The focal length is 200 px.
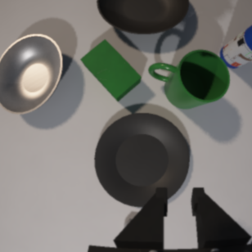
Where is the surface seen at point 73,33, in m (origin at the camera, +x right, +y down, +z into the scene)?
(-0.109, -0.185, 0.357)

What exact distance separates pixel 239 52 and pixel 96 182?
34.6 cm

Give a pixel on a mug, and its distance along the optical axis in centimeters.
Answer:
[195,77], 34.7 centimeters

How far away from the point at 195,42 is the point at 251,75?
140 millimetres

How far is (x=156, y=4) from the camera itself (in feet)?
1.152

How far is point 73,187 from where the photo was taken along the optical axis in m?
0.351

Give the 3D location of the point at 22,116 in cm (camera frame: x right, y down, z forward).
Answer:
(-20.5, -2.6, 35.6)

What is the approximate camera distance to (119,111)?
35.2cm

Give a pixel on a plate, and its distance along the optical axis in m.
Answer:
(141, 158), 0.346 m

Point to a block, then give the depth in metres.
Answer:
[111,69], 0.313 metres

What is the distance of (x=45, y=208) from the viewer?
1.154ft

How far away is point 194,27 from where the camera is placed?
353mm

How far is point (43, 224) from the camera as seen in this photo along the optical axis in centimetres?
35.1

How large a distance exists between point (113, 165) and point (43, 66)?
23.5cm

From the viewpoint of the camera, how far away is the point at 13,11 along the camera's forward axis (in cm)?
36.1

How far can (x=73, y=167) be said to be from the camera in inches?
13.86

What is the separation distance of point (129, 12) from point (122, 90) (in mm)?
175

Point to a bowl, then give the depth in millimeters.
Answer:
(28, 73), 353 millimeters
